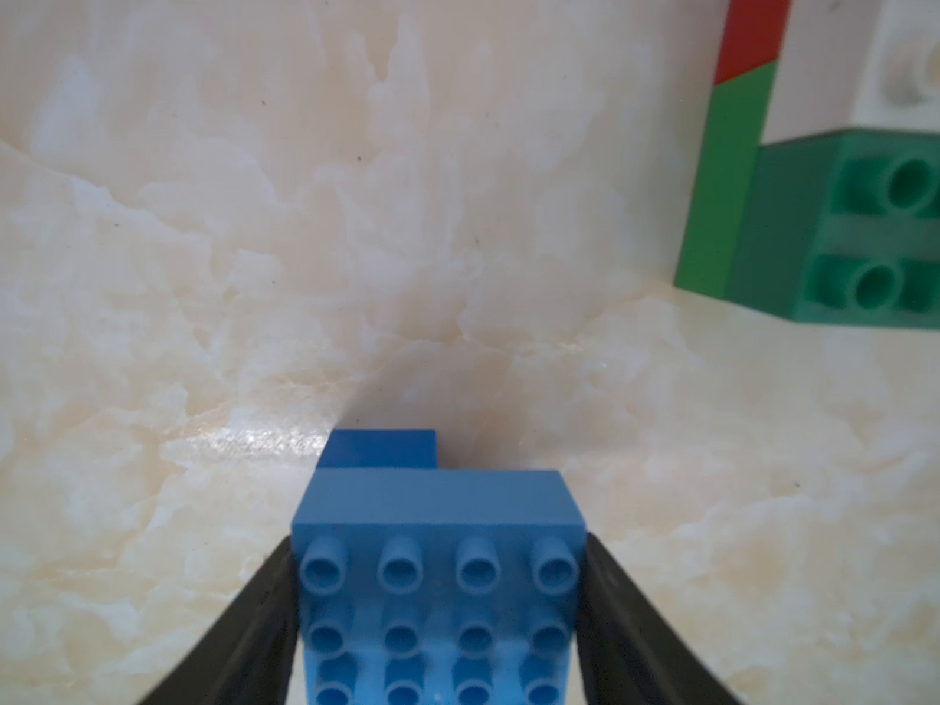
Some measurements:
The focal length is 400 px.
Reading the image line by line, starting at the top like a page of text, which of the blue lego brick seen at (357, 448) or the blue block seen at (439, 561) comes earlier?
the blue lego brick
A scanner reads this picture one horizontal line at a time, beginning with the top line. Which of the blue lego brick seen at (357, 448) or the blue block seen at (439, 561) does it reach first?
the blue lego brick
